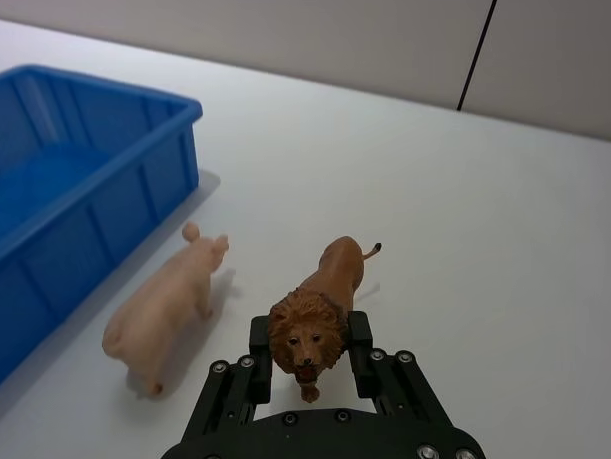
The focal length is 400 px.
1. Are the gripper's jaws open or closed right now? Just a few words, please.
Open, around the lion
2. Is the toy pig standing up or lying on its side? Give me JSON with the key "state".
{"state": "standing up"}
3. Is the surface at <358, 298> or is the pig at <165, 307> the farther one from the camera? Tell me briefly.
The surface at <358, 298> is deeper.
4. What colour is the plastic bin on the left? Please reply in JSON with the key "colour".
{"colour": "blue"}
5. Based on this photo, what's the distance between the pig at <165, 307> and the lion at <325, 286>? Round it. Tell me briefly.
They're about 8 centimetres apart.
